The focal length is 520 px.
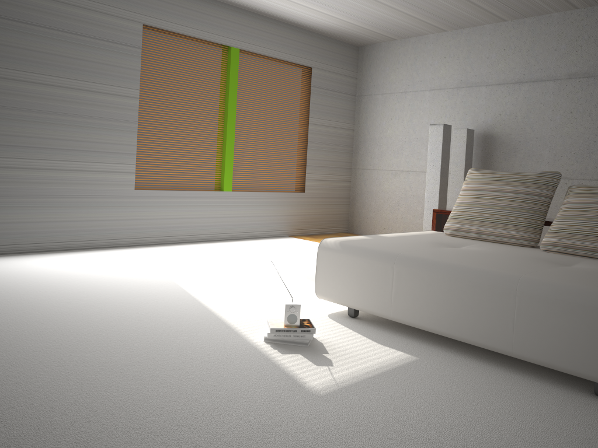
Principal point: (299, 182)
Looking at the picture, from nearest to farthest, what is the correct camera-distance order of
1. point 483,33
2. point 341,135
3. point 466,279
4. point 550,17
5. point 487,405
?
point 487,405 < point 466,279 < point 550,17 < point 483,33 < point 341,135

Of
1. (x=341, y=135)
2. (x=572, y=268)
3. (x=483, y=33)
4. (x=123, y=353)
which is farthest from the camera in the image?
(x=341, y=135)

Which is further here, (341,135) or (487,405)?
(341,135)

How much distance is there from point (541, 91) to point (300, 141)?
11.1 ft

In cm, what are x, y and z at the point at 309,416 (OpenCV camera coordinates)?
(4, 96, 211)

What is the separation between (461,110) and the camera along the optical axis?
7.30 m

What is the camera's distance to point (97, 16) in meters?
5.62

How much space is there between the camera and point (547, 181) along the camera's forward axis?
410 cm

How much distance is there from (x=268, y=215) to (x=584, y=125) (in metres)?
4.23

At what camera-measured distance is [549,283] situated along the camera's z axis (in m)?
2.61

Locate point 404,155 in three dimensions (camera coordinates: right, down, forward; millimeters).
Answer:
(1634, -421, 7956)

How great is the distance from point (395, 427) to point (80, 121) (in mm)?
4735

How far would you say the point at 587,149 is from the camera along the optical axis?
20.1 feet

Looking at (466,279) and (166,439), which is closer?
(166,439)

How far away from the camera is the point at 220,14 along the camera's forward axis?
6718mm

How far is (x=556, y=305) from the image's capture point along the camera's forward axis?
2542 millimetres

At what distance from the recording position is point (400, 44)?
26.5 feet

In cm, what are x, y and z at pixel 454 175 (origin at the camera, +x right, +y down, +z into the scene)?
(209, -10, 696)

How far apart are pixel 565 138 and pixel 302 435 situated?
18.4 feet

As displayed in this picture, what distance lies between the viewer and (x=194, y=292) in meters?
4.05

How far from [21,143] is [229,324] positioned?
3.27 metres

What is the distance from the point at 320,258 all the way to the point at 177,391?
163cm

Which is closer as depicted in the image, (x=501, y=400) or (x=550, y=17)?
(x=501, y=400)
